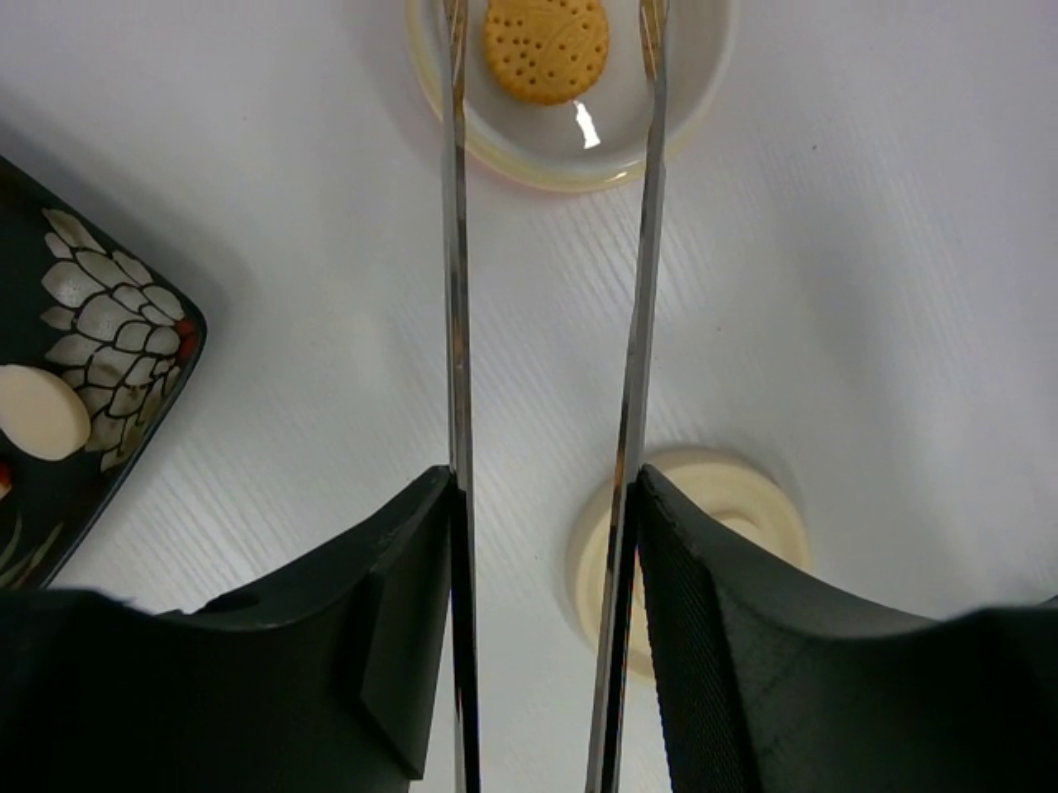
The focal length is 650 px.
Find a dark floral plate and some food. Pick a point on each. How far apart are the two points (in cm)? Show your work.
Dark floral plate: pixel (90, 318), depth ~ 24.5 cm
Food: pixel (546, 45), depth ~ 23.6 cm
Difference across the image ~ 20.1 cm
Depth difference = 24.5 - 23.6 = 0.9 cm
Total distance = sqrt(difference across the image**2 + depth difference**2) = sqrt(20.1**2 + 0.9**2) = 20.1 cm
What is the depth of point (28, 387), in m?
0.235
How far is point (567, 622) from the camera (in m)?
0.313
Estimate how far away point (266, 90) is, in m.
0.250
